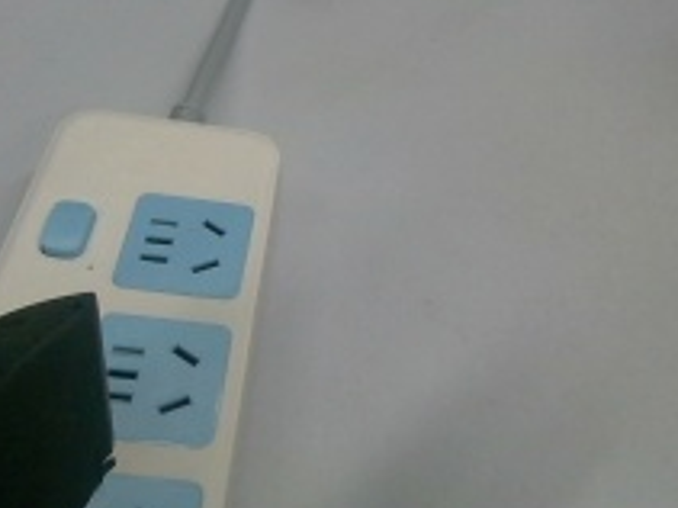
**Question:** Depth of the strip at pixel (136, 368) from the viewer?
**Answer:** 183 mm or so.

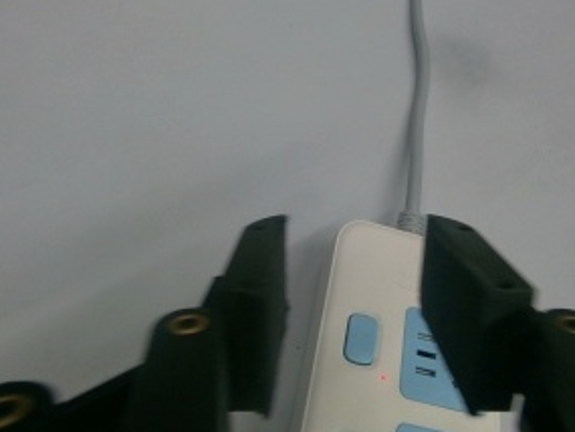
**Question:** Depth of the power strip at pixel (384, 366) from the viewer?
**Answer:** 155 mm or so.

